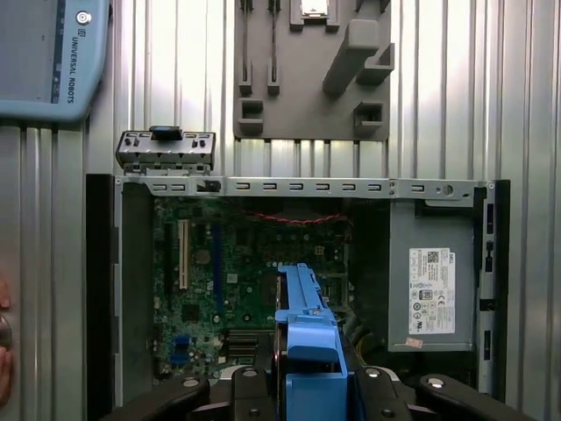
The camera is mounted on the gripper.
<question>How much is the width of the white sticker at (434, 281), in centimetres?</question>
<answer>4.3 centimetres</answer>
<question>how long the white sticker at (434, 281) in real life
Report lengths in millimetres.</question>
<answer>77 millimetres</answer>
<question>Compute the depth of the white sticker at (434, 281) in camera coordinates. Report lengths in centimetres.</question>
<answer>31.0 centimetres</answer>
